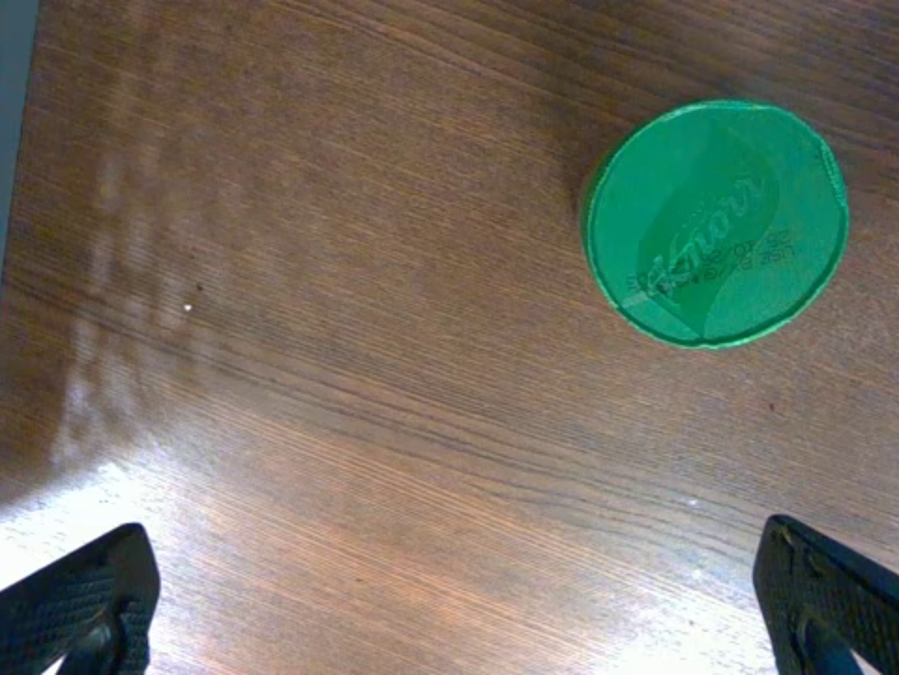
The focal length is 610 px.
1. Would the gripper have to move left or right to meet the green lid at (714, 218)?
right
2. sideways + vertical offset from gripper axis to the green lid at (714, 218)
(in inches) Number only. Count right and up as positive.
2.6, 1.2
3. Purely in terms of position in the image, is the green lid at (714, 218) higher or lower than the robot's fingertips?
higher
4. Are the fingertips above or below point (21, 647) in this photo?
above
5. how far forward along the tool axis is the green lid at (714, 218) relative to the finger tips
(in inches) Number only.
3.4
